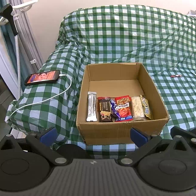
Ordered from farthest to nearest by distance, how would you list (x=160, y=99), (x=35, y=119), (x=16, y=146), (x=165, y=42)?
(x=165, y=42), (x=160, y=99), (x=35, y=119), (x=16, y=146)

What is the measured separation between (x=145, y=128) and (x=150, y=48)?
1.984 feet

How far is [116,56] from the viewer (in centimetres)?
73.5

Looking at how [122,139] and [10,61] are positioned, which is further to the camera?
[10,61]

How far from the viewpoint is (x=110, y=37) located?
0.70m

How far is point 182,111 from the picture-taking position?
417 mm

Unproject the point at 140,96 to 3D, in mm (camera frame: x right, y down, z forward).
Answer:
(182, -7, 455)

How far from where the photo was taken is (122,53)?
0.73m

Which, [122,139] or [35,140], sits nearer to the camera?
[35,140]

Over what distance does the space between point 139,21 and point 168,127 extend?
2.283 feet

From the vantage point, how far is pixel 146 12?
57.0cm

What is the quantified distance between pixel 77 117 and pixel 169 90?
0.51 metres

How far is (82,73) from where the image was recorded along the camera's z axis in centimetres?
70.3

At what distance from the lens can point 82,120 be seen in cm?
36.3

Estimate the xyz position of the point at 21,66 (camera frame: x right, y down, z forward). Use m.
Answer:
(-0.605, -0.260, 0.718)

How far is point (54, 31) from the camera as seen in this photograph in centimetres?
83.2

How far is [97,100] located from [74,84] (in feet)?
0.44

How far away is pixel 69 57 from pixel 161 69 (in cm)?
59.1

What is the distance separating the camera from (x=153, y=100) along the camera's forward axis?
0.40 m

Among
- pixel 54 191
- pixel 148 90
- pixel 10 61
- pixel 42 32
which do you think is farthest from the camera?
pixel 42 32

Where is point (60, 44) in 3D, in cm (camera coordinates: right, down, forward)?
(-30.1, -43.4, 79.9)

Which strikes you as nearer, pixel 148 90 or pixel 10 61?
pixel 148 90

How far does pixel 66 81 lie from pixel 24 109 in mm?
220
